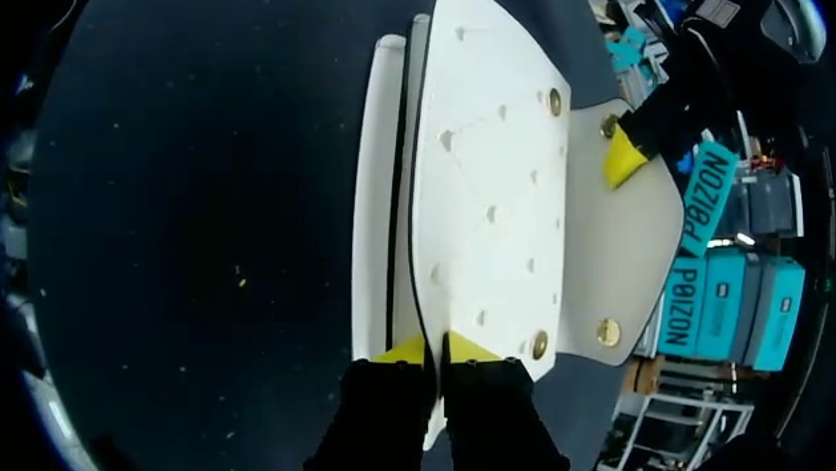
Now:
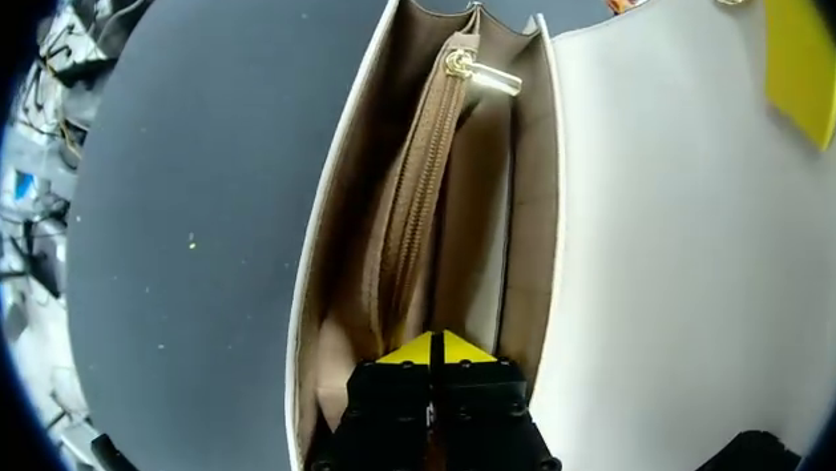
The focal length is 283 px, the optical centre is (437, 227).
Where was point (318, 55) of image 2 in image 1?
[361, 11]
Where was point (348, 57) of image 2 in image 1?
[395, 17]
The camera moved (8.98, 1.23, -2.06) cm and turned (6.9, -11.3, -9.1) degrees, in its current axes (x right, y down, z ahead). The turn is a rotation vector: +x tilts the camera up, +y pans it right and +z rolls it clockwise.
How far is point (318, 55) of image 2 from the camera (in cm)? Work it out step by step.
In image 1: (361, 11)
Lens distortion: too large to triangulate
Estimated depth ≈ 16.8 cm
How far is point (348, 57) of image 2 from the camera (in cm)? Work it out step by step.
In image 1: (395, 17)
Lens distortion: too large to triangulate
Estimated depth ≈ 17.7 cm
